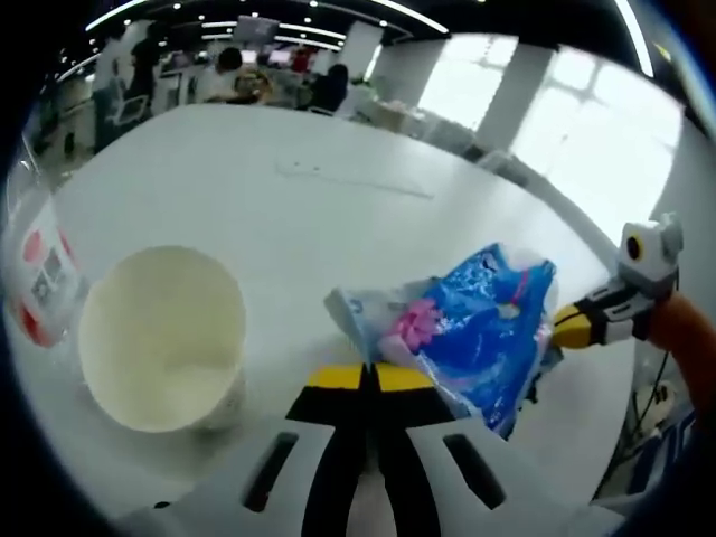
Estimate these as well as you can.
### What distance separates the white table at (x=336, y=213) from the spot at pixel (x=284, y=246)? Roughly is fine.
Around 90 millimeters.

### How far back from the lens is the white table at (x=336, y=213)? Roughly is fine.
Around 278 millimeters.

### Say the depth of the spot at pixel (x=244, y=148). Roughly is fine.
Around 350 millimeters.

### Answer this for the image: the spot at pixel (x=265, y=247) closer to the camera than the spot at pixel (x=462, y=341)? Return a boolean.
False

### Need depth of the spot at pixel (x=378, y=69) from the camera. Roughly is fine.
Around 4183 millimeters.

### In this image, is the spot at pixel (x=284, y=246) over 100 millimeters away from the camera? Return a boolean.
True

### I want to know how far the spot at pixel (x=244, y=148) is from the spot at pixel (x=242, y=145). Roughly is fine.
Around 15 millimeters.

